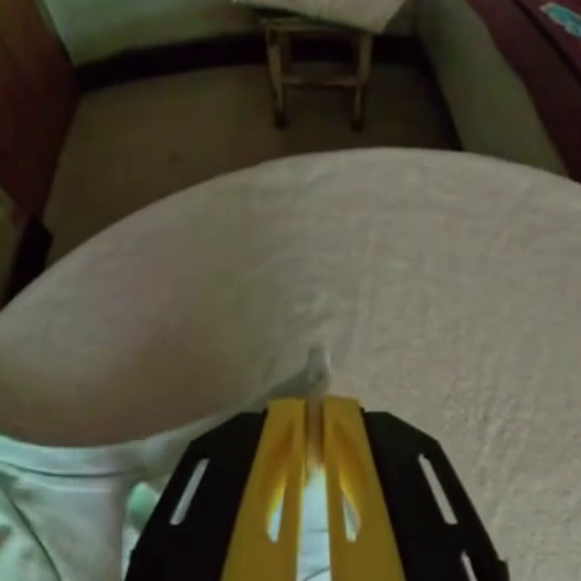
How far away does the point at (521,317) sit from the point where this was shot (cm)?

Approx. 20.5 centimetres.

How far does the point at (296,330) lie from the point of view of this shot (cm)?

Approx. 20.5 centimetres.

How far is the point at (439,291) from where the picture was taken (cm)?

Approx. 21.3 centimetres.

Estimate the distance between the camera and the point at (220,72). [cm]

Approx. 141.1 centimetres.

Depth estimate for the point at (217,102), please. [cm]

Approx. 131.5 centimetres.

How far off is the point at (522,278) from whoever took this picture (cm)?

Approx. 21.7 centimetres.

depth of the point at (307,342)
[cm]

Approx. 20.1 centimetres.

